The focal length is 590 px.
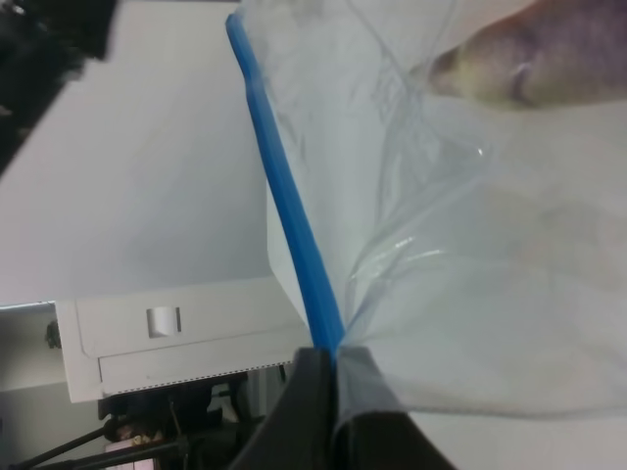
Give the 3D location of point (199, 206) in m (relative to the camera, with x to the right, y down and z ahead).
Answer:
(-0.143, -0.042, 0.749)

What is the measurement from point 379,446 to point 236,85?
0.624 metres

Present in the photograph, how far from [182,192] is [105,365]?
66.5cm

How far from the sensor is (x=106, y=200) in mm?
714

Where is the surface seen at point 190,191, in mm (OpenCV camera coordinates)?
(-150, -59, 733)

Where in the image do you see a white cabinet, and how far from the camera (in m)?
(168,338), 1.234 m

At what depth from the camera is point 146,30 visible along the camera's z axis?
2.000 ft

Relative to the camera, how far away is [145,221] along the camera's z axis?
2.441 feet

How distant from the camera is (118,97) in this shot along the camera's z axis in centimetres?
64.4

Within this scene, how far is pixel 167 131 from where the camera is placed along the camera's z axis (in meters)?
0.680

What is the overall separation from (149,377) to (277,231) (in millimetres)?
722

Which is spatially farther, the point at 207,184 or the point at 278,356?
the point at 278,356

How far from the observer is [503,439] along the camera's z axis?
289 mm

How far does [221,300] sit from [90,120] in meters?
0.611

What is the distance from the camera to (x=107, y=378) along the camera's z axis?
1.264 m

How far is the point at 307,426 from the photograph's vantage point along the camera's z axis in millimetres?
87

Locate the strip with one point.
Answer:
[289,216]

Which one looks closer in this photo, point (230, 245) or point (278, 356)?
point (230, 245)
